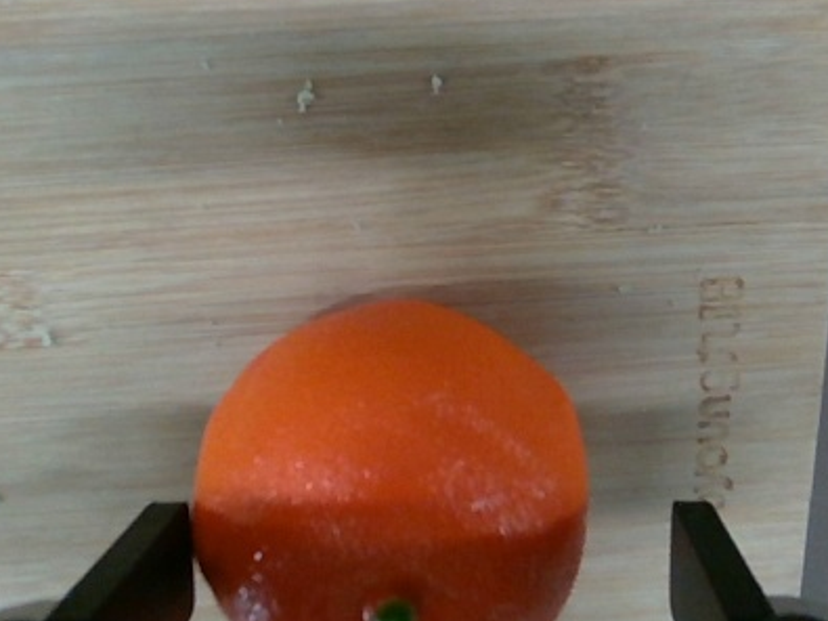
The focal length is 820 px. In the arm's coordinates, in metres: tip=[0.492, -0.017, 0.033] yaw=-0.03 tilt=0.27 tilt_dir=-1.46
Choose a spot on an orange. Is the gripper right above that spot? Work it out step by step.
Orange: pixel (390, 496)
Going straight down, the gripper lands at: (433, 519)
Offset right in the image ≈ -0.005 m
Offset up in the image ≈ 0.027 m
Image right, in the arm's axes = (cos(yaw), sin(yaw)) = (cos(-0.03), sin(-0.03)) = (1.000, -0.030)
Image up, in the arm's axes = (-sin(yaw), cos(yaw)) = (0.030, 1.000)
Move = offset right · image right + offset up · image up = -0.005 · (1.000, -0.030) + 0.027 · (0.030, 1.000) = (-0.004, 0.027) m
New position = tip + move = (0.492, -0.017) + (-0.004, 0.027) = (0.488, 0.010) m
Length of the move = √((-0.004)² + 0.027²) = 0.027 m
Lined up (within 0.02 m)? 0.027 ≥ 0.02, so no
